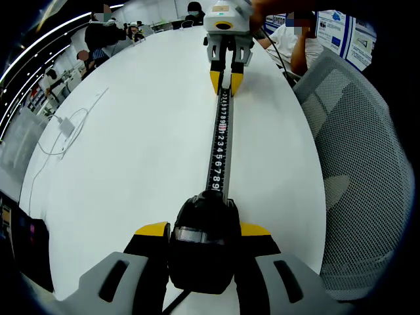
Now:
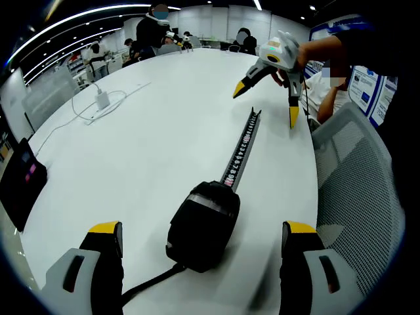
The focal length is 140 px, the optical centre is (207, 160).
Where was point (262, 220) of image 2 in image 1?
[267, 205]
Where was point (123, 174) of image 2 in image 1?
[109, 202]
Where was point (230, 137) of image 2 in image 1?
[206, 120]
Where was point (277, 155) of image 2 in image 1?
[264, 125]
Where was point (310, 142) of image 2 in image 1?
[295, 99]
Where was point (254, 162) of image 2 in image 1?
[240, 141]
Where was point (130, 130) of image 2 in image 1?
[100, 149]
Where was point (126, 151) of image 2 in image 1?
[103, 174]
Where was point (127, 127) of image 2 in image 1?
[97, 147]
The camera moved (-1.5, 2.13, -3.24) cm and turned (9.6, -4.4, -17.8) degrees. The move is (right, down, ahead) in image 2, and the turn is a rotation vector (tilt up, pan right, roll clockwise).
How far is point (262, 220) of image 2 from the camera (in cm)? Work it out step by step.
Same point in image 1: (267, 205)
Lens distortion: too large to triangulate
Depth: about 17.4 cm
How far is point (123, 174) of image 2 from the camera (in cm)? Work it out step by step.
Same point in image 1: (109, 202)
Lens distortion: too large to triangulate
Depth: about 20.7 cm
